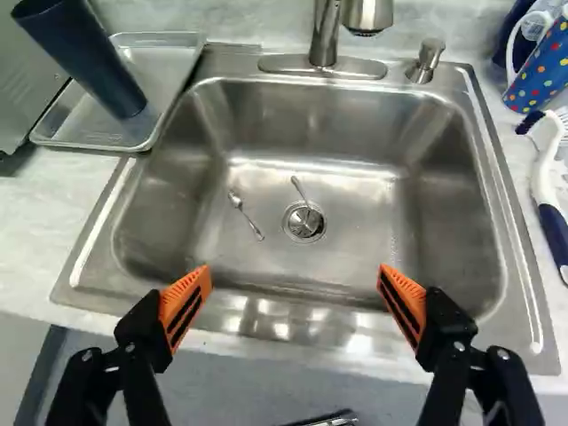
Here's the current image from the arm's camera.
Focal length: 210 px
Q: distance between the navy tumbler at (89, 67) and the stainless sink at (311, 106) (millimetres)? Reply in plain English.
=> From the navy tumbler at (89, 67) to the stainless sink at (311, 106) it is 376 millimetres.
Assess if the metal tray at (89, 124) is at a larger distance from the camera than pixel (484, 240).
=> Yes.
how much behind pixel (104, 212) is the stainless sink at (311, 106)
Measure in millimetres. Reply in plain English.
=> From the camera, the stainless sink at (311, 106) is more distant than pixel (104, 212) by 141 millimetres.
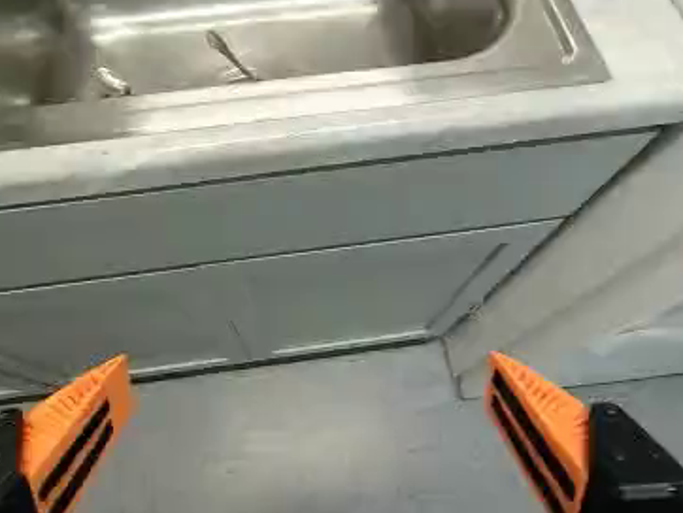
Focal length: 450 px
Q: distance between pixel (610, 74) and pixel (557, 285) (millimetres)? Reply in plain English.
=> From pixel (610, 74) to pixel (557, 285) it is 338 millimetres.
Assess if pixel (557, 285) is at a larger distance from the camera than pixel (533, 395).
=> Yes.
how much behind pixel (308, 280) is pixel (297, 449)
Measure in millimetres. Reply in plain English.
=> From the camera, pixel (297, 449) is more distant than pixel (308, 280) by 425 millimetres.
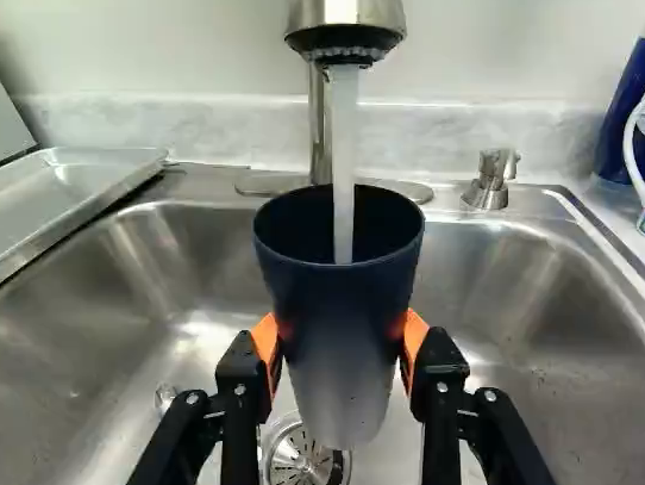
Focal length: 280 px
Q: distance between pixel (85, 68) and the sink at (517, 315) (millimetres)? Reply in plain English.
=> From pixel (85, 68) to the sink at (517, 315) it is 707 millimetres.
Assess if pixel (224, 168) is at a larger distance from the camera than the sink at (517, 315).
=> Yes.
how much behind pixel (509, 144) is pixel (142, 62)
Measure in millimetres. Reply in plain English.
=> From the camera, pixel (142, 62) is more distant than pixel (509, 144) by 62 millimetres.
